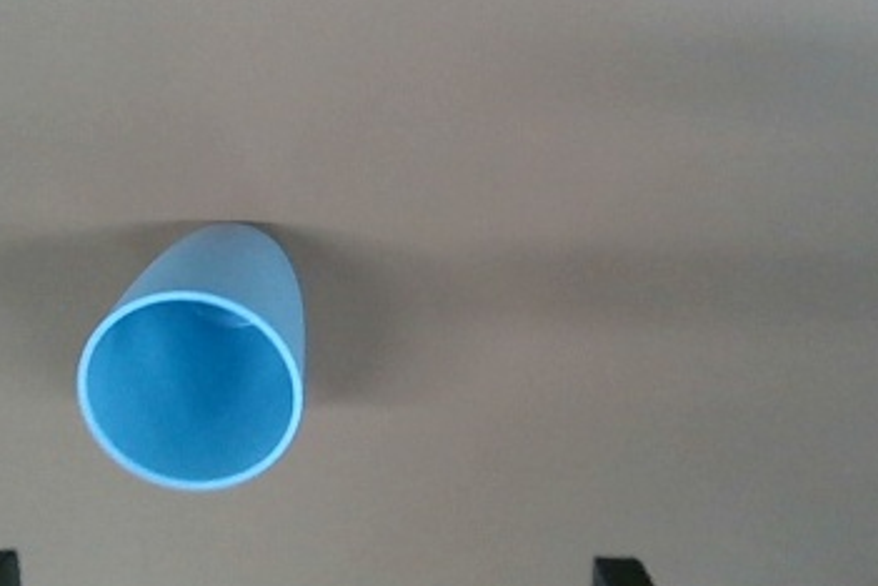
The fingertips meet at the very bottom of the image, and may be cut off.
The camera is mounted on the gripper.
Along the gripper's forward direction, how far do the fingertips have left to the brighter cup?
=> Roughly 23.9 centimeters.
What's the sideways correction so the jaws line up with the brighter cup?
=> Looks like 6.5 centimeters to the left.
